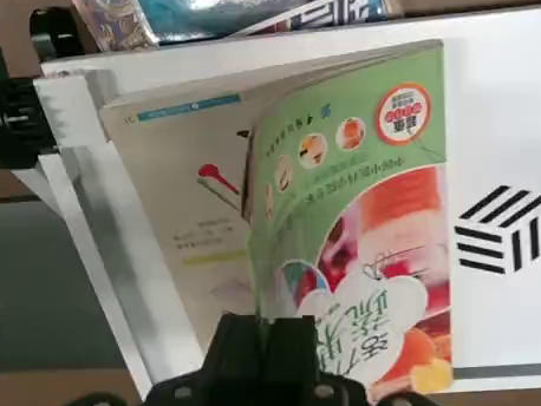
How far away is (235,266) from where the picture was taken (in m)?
0.28

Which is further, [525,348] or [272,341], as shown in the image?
[525,348]

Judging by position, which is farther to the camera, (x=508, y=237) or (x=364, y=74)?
(x=508, y=237)

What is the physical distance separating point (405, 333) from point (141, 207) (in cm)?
18.0

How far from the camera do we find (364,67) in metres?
0.21

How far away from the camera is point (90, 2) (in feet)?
1.08

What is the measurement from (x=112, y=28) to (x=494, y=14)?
25.8 centimetres

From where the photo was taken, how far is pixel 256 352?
120 mm

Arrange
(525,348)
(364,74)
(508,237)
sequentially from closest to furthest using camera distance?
(364,74) < (508,237) < (525,348)

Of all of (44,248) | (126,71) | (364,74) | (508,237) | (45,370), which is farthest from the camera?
(45,370)

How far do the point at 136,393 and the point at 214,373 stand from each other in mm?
490

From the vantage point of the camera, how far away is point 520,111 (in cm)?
23.5

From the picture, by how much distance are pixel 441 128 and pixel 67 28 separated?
270 millimetres

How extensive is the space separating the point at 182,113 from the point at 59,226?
0.809 ft

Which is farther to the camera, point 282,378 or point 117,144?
point 117,144

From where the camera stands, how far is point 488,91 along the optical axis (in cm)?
23.1

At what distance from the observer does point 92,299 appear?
1.515 ft

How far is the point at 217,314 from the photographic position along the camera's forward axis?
301 mm

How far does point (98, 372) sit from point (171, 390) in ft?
1.58

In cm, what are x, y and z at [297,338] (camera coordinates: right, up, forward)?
(0.8, -3.8, 12.7)

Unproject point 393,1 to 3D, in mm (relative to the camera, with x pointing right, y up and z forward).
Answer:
(86, 141, 311)

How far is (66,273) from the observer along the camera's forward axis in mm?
448

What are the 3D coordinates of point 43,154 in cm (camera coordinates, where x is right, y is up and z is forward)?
(-12.2, 2.7, 25.2)
